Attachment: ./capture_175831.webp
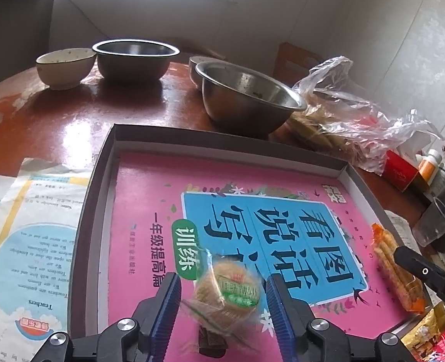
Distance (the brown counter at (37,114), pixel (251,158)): 301 mm
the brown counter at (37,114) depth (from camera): 254 mm
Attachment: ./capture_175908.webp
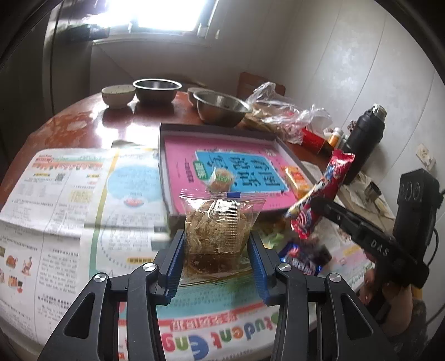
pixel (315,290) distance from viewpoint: 61 mm
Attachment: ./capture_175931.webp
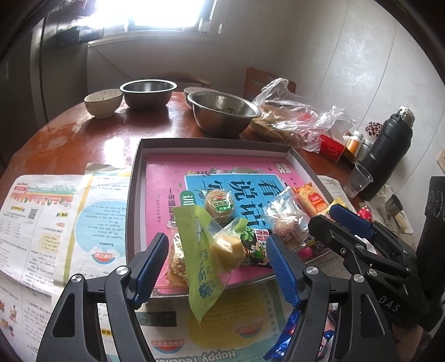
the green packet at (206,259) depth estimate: 114 mm
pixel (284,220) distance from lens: 177 mm
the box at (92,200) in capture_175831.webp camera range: 142 mm
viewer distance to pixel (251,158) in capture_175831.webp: 264 mm
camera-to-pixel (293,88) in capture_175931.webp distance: 1044 mm
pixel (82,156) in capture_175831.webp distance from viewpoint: 218 mm
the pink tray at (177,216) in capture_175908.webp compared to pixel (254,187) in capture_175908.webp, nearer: the pink tray at (177,216) in capture_175908.webp
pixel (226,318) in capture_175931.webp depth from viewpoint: 137 mm
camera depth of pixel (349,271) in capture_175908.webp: 226 mm
